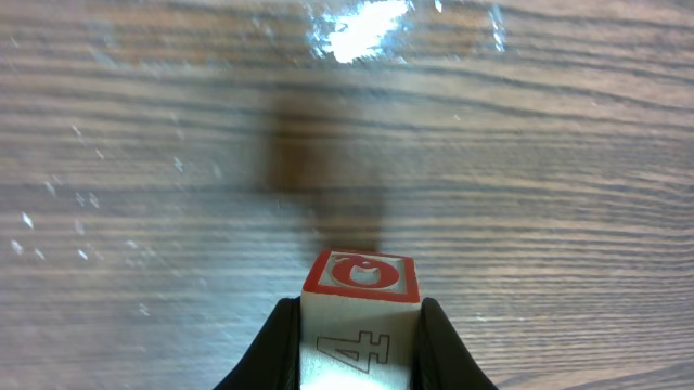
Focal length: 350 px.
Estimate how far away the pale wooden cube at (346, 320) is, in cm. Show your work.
Actual size: about 2.7 cm
Edges: (301, 319), (415, 322)
Size in pixels = sqrt((415 - 301)^2 + (322 - 319)^2) = 114 px
Depth = focal length * actual size / size in pixels = 350 * 2.7 / 114 = 8.3 cm
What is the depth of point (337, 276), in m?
0.090
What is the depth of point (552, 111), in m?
0.129
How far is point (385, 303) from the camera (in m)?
0.082
